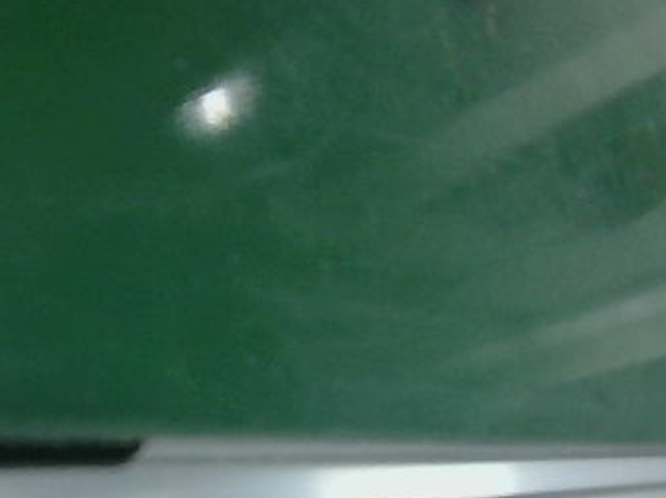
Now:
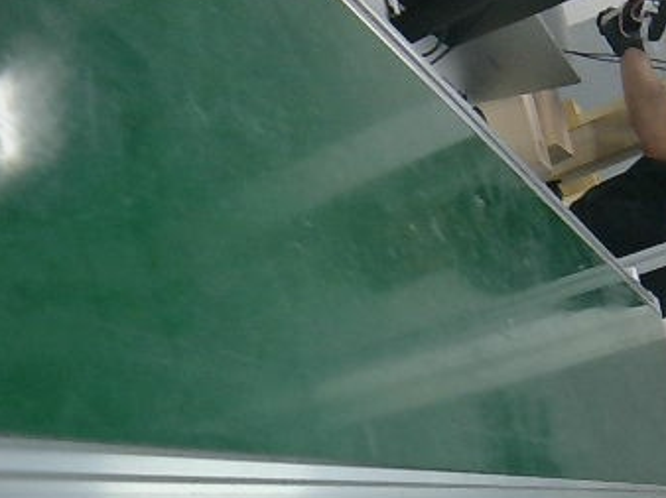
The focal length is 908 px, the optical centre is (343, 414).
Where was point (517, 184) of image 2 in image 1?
out of view
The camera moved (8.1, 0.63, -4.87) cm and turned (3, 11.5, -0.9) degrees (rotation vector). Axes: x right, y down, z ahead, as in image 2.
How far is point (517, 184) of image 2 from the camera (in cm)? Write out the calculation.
Same point in image 1: out of view, so can't triangulate
Depth by eye ≈ 71.2 cm
